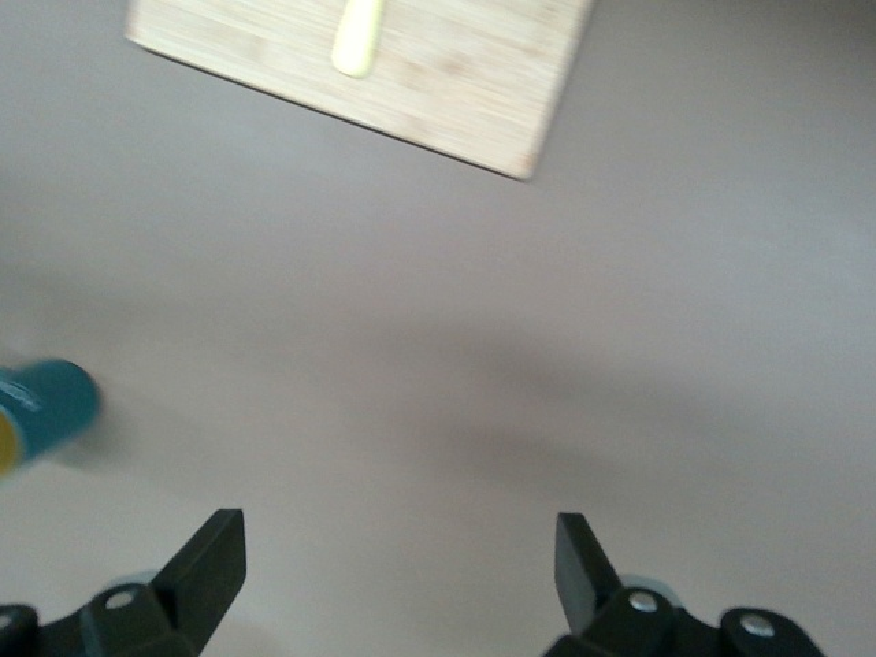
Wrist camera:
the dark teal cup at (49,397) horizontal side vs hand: Left
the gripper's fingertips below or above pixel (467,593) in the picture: Above
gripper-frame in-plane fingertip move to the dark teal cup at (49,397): Left 31.6 centimetres; down 2.9 centimetres
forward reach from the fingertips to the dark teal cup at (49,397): 27.9 centimetres
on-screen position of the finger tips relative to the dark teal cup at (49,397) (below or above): Below
